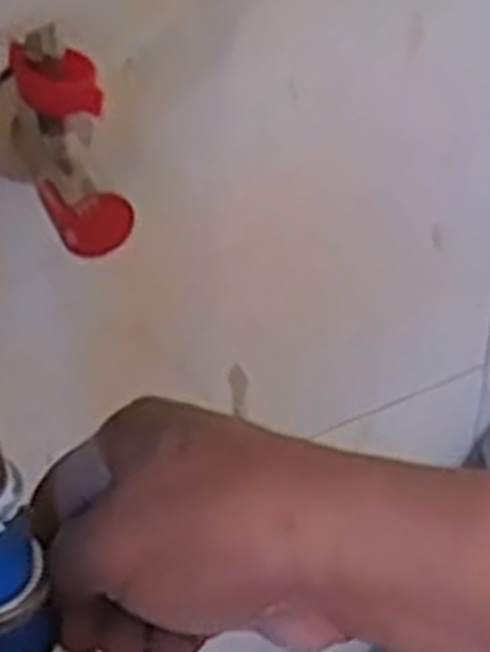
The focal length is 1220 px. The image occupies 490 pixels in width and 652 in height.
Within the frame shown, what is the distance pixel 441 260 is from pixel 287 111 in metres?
0.153

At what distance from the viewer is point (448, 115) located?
600 mm

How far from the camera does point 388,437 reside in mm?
734

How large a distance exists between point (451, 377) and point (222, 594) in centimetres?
43.4

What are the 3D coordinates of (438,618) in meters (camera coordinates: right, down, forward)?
(0.051, 0.078, 0.316)

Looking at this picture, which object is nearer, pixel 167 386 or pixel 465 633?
pixel 465 633

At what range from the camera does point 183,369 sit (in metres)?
0.627

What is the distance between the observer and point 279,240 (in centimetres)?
61.2

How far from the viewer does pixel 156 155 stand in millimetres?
543

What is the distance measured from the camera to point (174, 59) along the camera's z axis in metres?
0.513

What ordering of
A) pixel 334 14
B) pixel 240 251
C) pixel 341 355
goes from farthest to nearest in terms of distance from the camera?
pixel 341 355
pixel 240 251
pixel 334 14

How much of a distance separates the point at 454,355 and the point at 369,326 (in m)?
0.077

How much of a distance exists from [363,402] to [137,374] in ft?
0.523

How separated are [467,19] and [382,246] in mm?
127

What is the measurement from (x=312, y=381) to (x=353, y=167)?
0.444 feet

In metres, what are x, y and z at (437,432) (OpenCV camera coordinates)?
(0.121, 0.067, 0.759)

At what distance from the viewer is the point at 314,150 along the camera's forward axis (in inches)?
22.90

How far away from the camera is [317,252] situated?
0.630 meters

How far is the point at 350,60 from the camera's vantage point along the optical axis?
0.558m

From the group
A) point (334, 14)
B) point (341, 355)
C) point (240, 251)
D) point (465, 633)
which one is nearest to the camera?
point (465, 633)

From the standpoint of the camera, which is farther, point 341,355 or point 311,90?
point 341,355

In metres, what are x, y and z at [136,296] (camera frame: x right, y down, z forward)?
(-0.050, -0.013, 0.582)

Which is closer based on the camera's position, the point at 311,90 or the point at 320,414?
the point at 311,90
